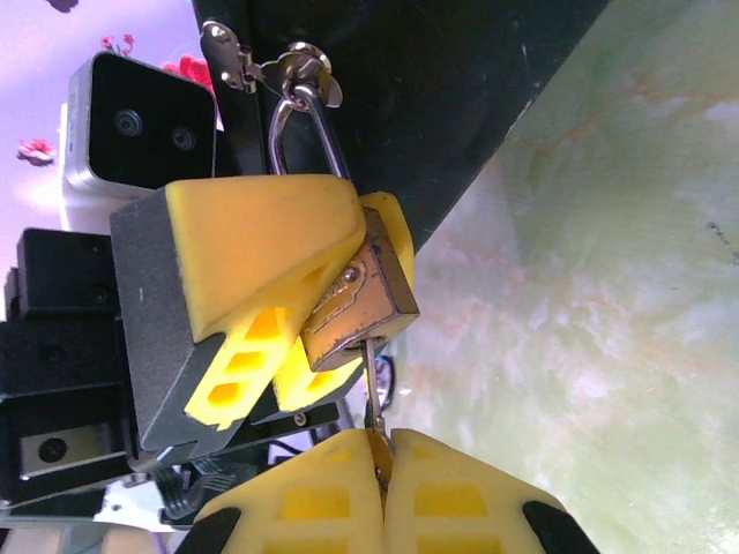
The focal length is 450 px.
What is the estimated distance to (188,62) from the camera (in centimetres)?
62.0

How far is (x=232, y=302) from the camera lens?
8.3cm

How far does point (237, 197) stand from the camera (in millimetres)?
90

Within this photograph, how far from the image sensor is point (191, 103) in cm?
15.7

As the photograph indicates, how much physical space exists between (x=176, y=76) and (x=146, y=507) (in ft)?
1.131

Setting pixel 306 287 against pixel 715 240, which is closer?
pixel 306 287

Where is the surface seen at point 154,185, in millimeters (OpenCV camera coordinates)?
(-73, -31, 148)

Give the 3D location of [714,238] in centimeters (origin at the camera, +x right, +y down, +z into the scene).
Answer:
(9.0, -1.0, 11.7)

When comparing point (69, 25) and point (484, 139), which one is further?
point (69, 25)

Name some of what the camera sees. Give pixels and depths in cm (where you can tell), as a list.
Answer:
- small brass padlock (364,302): 8.9 cm
- thin grey key (371,381)

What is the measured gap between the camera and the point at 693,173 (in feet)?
0.409

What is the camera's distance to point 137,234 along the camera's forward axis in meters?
0.102

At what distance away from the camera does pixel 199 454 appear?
0.373 ft

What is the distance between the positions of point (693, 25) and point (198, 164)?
0.535 feet

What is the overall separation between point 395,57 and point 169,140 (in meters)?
0.084

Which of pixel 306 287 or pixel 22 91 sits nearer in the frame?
pixel 306 287

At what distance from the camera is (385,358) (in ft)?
1.153

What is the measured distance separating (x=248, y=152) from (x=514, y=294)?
12.7 cm
